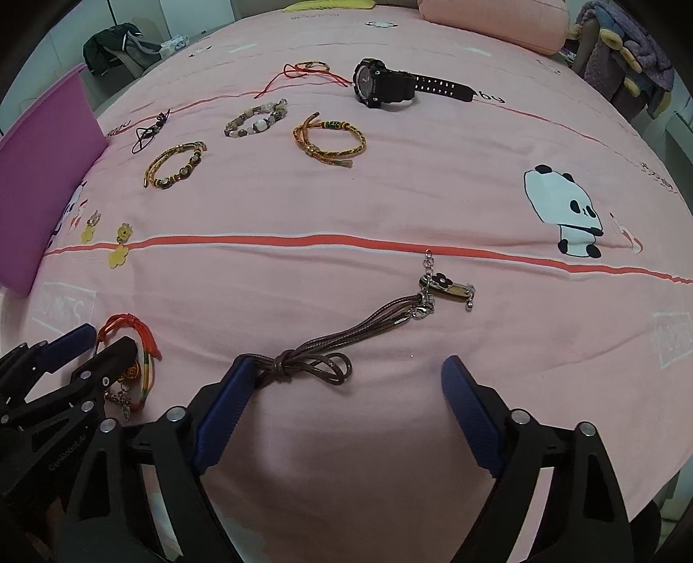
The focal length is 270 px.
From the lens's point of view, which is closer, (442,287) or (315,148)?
(442,287)

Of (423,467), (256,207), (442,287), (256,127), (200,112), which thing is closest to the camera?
(423,467)

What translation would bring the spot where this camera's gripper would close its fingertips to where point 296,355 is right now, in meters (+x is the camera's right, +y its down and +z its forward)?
(-0.023, -0.011, -0.019)

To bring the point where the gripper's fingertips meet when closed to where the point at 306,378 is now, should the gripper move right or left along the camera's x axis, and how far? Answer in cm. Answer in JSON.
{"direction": "left", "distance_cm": 1.9}

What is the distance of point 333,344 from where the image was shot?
112 millimetres

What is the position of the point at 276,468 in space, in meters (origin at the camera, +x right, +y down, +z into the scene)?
(-0.031, 0.074, 0.094)

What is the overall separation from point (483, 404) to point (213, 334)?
0.120 m

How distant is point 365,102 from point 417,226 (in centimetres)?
17.0

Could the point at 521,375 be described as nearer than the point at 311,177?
Yes

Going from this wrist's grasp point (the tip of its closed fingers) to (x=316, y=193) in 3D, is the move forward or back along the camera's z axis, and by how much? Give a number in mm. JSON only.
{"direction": "forward", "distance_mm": 21}

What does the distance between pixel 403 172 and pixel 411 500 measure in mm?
183

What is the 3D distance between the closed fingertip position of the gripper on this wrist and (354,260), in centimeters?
5.4

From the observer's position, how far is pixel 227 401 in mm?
81

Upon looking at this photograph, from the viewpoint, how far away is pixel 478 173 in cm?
16.3

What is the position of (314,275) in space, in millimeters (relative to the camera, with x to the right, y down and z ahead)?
(-16, -10, 127)

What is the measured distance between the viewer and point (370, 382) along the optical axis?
4.21 inches

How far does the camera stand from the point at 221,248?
13.7cm

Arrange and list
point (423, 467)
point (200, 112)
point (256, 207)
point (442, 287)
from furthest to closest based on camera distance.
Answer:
1. point (200, 112)
2. point (256, 207)
3. point (442, 287)
4. point (423, 467)

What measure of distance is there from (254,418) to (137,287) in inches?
4.62

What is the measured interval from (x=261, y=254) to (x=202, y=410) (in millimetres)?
86

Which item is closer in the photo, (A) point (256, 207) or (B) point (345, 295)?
(B) point (345, 295)

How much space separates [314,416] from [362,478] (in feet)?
0.111

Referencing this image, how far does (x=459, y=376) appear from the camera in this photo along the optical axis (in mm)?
92

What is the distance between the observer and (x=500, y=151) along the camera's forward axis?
18.1 centimetres

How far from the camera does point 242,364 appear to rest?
0.100m

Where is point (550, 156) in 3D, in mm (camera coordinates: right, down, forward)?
(207, -142, 185)

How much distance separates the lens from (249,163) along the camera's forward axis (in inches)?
6.66
